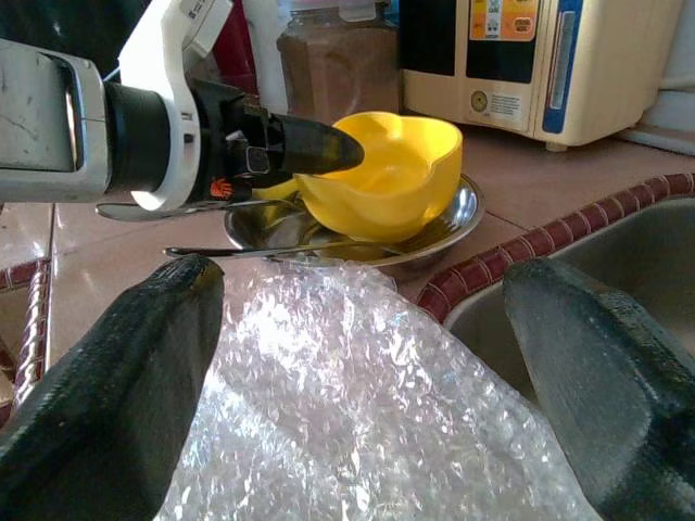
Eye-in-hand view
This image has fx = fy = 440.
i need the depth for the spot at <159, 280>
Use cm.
8.0
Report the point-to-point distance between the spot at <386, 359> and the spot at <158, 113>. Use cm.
14.3
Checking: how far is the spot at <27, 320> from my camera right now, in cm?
25.7
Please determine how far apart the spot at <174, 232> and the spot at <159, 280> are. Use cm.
27.4
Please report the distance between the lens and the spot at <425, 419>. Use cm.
13.0
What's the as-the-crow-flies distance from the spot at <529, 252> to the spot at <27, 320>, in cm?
31.0
